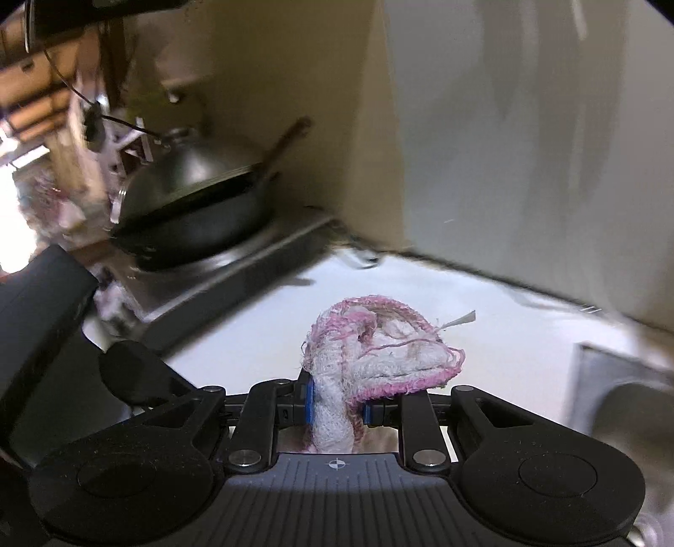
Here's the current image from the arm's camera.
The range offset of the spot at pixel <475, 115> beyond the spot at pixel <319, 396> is 228 millimetres.
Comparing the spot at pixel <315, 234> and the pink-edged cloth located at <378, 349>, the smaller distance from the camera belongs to the pink-edged cloth located at <378, 349>.
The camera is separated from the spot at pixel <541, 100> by 265 millimetres.
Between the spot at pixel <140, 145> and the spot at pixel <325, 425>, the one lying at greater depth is the spot at pixel <140, 145>.
